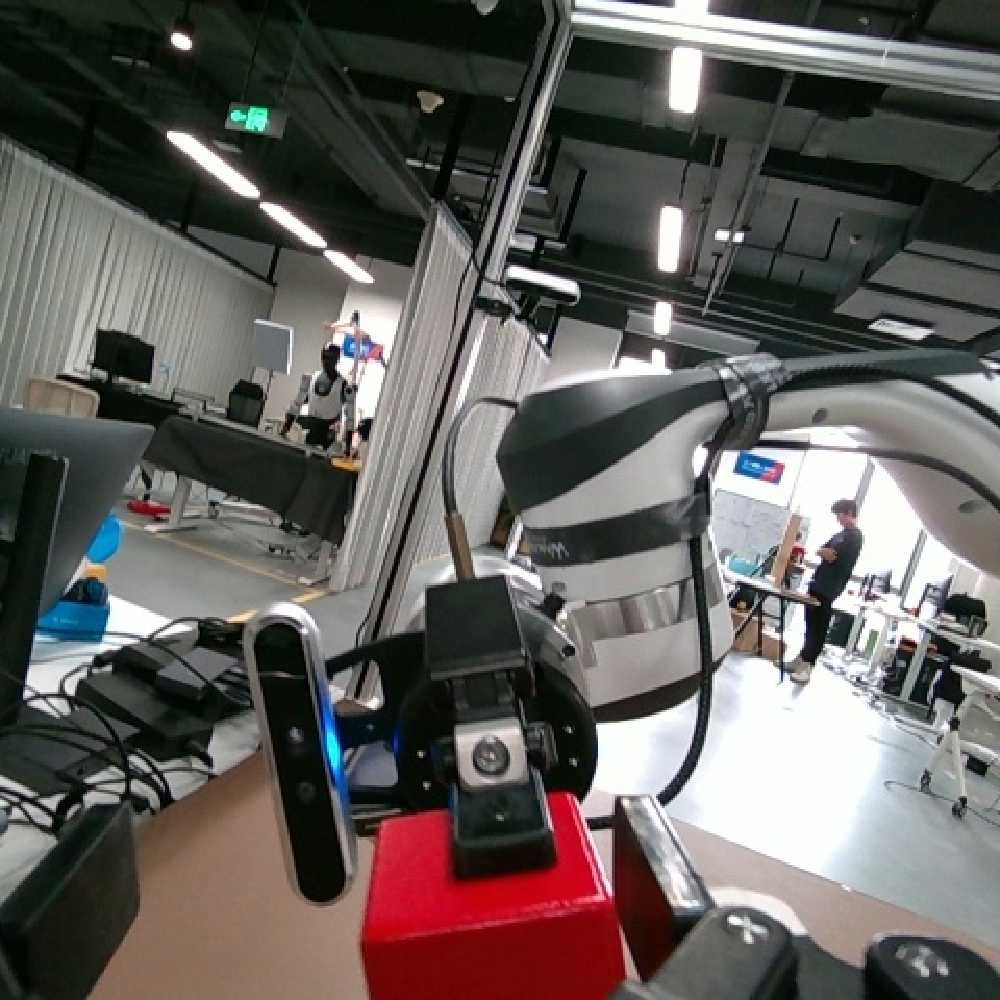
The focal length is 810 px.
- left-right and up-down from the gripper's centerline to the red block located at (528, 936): 3.1 centimeters to the right, then 2.8 centimeters down.
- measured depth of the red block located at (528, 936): 16.9 centimeters.
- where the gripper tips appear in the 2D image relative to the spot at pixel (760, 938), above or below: Above.
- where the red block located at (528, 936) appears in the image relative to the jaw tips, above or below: Below.
